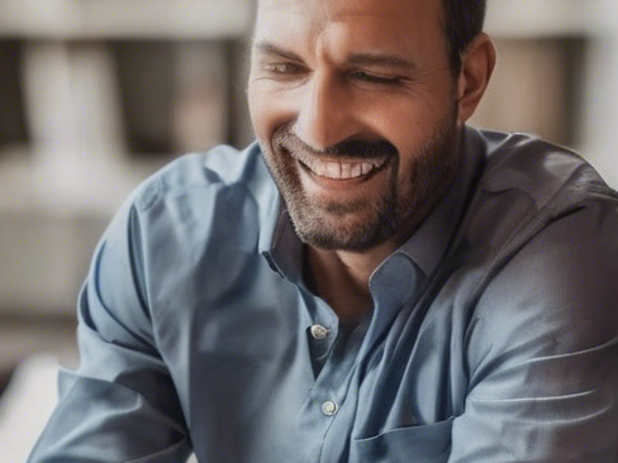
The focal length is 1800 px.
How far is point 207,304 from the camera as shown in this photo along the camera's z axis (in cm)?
164

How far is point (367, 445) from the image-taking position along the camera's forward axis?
5.07 ft

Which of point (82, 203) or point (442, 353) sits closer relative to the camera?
point (442, 353)

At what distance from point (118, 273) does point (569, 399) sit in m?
0.48

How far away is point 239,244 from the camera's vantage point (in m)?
1.65

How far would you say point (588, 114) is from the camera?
453 cm

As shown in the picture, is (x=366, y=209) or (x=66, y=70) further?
(x=66, y=70)

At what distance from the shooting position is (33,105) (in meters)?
4.70

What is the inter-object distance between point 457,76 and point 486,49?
5 cm

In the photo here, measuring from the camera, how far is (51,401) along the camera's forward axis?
267 centimetres

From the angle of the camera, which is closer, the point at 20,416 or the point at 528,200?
the point at 528,200

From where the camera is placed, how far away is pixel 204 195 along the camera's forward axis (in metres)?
1.68

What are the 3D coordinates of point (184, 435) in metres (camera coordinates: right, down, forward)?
(-0.12, 0.19, 1.69)

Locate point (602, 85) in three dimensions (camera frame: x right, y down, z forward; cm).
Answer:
(72, -36, 450)

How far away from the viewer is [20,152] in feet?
15.6

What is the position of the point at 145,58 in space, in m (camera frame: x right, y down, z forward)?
(-0.43, -0.45, 4.73)

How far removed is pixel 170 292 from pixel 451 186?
27 centimetres

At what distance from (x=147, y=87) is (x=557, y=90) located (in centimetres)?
106

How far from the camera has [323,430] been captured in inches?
62.5

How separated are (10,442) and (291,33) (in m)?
1.14

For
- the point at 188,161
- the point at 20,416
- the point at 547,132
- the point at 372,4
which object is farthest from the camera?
the point at 547,132

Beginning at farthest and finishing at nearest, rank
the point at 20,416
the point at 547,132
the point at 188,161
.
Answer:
the point at 547,132
the point at 20,416
the point at 188,161

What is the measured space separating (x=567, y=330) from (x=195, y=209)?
1.33 ft
